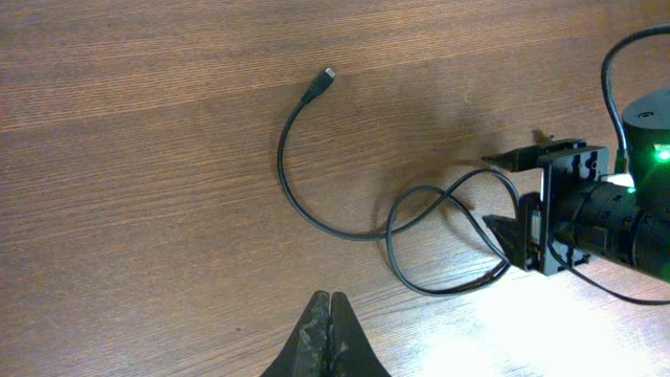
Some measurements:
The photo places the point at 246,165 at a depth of thirty-four centimetres.
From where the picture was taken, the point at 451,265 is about thirty-nine centimetres away.
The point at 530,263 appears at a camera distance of thirty centimetres.
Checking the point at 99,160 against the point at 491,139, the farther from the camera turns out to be the point at 491,139.
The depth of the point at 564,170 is twenty-seven centimetres.
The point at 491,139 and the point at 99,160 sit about forty-one centimetres from each other.
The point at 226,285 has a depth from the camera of thirty-four centimetres.
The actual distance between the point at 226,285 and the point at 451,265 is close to twenty-five centimetres.
